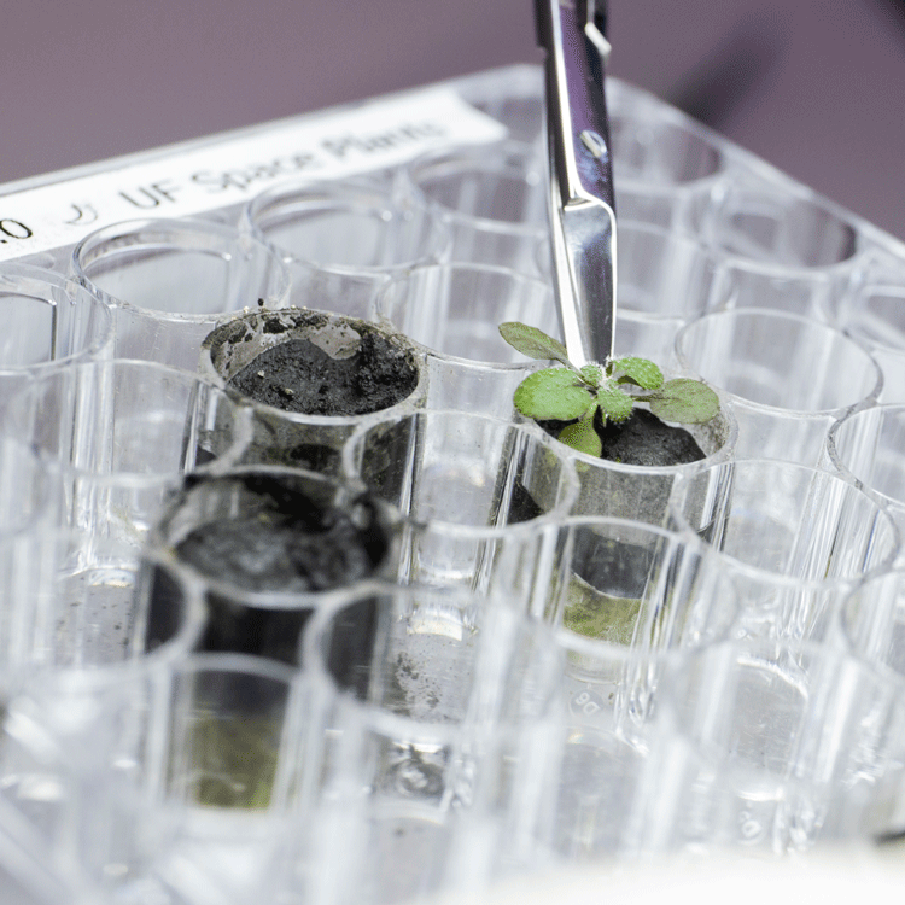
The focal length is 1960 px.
Q: Let me know the depth of the green seedling. Tell me briefly.
A: Roughly 0.107 meters from the viewpoint.
Q: How far away from the viewer does the green leaf seen at 553,395 sit? Tell me briefly.
A: Close to 0.105 meters.
